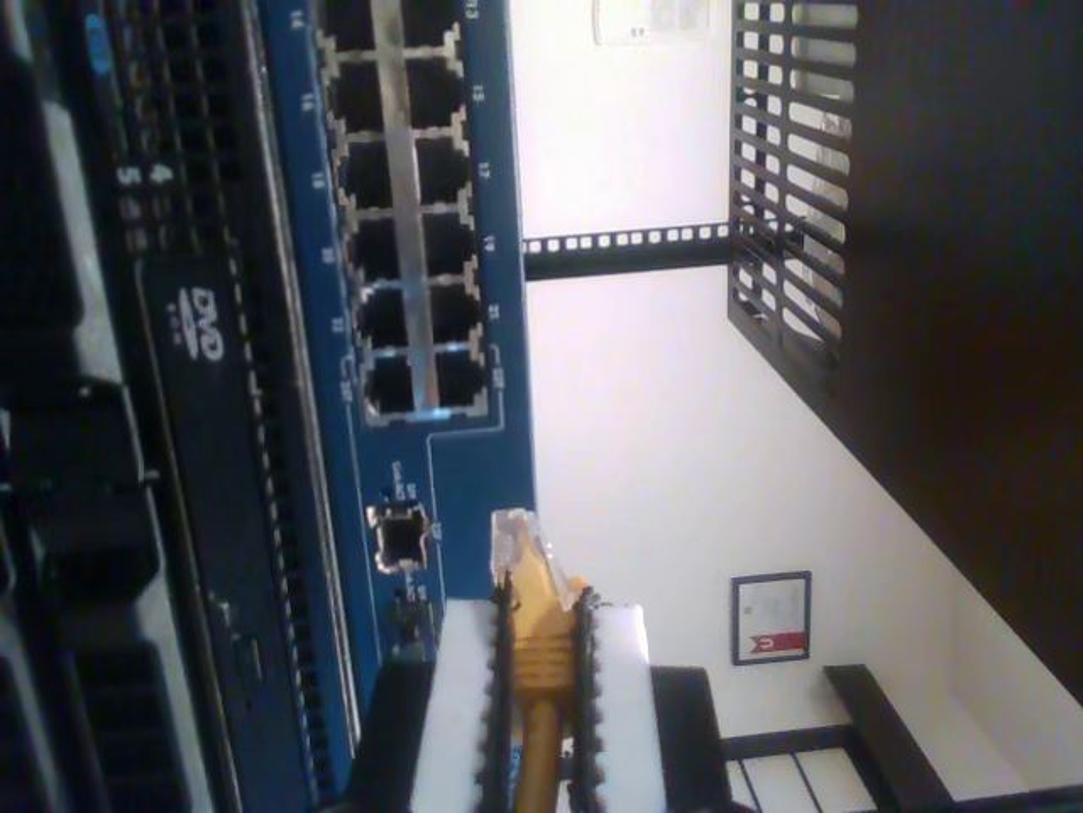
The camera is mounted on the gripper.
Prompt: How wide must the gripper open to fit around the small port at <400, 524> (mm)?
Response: 11 millimeters

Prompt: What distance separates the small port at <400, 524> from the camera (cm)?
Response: 22.3 centimeters

